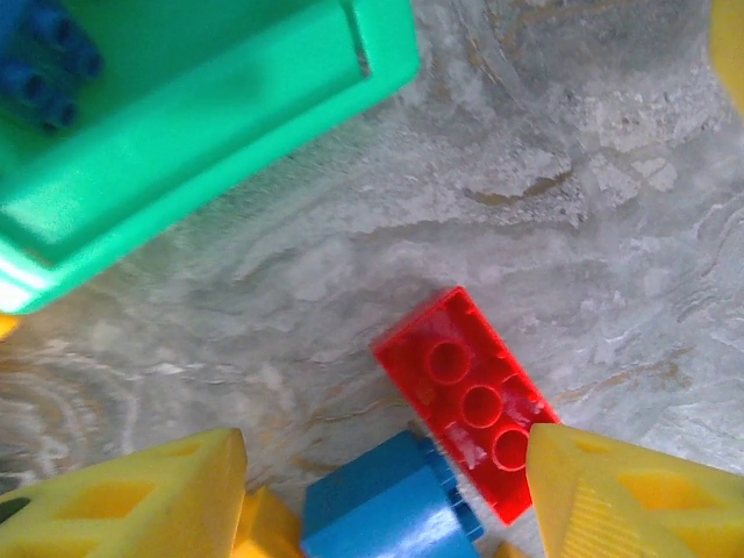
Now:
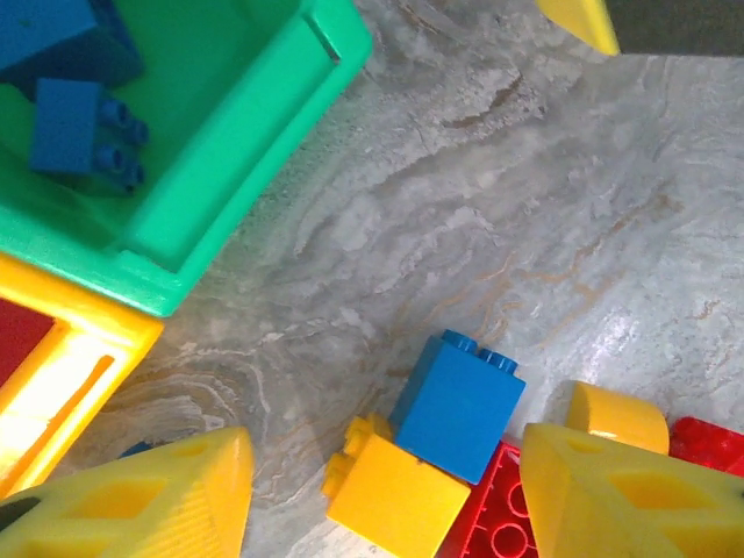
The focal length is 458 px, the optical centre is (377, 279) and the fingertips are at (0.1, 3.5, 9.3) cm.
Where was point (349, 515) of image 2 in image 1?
out of view
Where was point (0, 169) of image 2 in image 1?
out of view
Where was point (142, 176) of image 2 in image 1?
[71, 116]
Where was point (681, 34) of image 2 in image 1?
out of view
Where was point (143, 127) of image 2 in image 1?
[95, 57]
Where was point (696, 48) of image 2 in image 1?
out of view
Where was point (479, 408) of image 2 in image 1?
out of view
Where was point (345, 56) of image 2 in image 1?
[381, 70]
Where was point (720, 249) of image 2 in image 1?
[711, 445]
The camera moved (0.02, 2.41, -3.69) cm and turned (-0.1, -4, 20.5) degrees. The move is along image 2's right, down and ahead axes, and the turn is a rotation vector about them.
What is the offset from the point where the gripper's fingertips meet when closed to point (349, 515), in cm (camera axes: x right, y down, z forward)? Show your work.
Match in image 1: out of view, so can't triangulate
Estimated depth ≈ 15.0 cm
Right of the camera = (x - centre x) * depth / focal length = (349 - 377) * 15.0 / 458 = -0.9 cm
Down from the camera = (y - centre y) * depth / focal length = (515 - 279) * 15.0 / 458 = 7.7 cm
From the fingertips = (right, down, depth) - fingertips = (-0.9, 7.7, 15.0) - (0.1, 3.5, 9.3) = (-1.0, 4.2, 5.7) cm
Would the fingertips close on that exact spot? no
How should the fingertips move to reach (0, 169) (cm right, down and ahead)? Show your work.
Match in image 1: out of view, so can't triangulate
Estimated depth ≈ 15.1 cm
Right of the camera ≈ -12.6 cm
Down from the camera ≈ -3.7 cm
From the fingertips = (right, down, depth) - fingertips = (-12.6, -3.7, 15.1) - (0.1, 3.5, 9.3) = (-12.7, -7.2, 5.8) cm
Would the fingertips close on that exact spot? no
